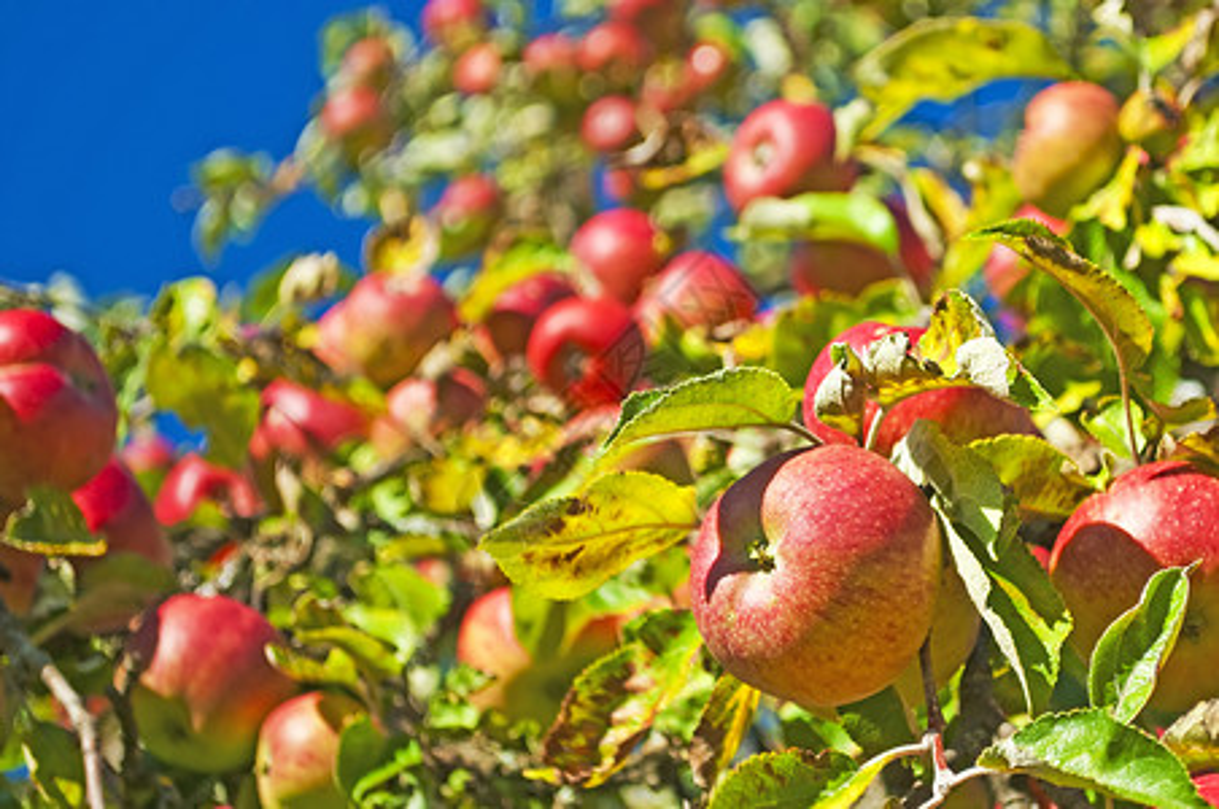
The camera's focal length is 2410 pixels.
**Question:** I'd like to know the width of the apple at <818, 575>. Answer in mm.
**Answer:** Around 72 millimeters across.

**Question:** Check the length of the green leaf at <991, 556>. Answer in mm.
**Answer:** Around 83 millimeters, longest side.

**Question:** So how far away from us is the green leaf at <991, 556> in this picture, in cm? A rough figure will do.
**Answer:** Looks like 67 centimeters.

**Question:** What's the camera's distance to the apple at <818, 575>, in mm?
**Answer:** Close to 668 millimeters.

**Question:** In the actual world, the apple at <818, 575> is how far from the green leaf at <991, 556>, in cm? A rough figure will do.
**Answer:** Estimated: 5 centimeters.

